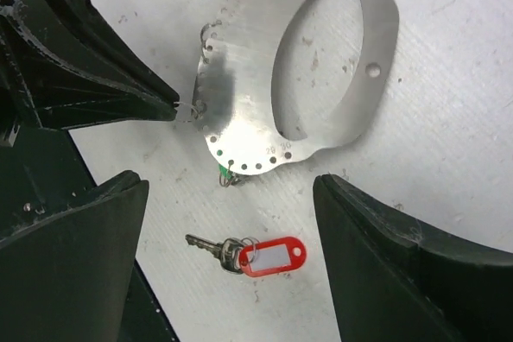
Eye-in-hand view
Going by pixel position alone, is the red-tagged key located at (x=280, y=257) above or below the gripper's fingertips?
below
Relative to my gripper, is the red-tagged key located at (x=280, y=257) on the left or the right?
right
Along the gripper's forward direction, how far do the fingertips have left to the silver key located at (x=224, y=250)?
around 2.9 centimeters
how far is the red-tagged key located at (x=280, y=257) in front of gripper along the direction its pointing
around 1.8 centimeters
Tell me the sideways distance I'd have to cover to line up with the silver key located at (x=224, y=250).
0.5 centimeters left
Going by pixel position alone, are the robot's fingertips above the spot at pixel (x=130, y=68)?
no
